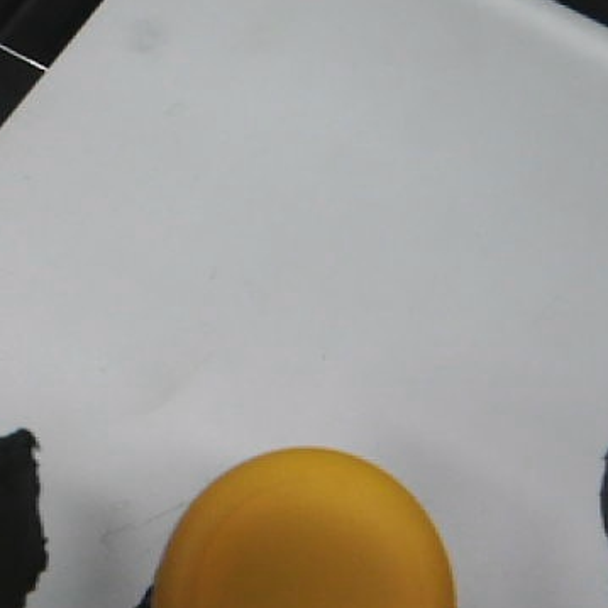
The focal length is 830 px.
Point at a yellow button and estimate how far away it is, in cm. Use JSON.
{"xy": [304, 603], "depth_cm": 10.3}
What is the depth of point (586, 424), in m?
0.197
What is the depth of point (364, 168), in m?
0.215
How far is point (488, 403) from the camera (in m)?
0.196
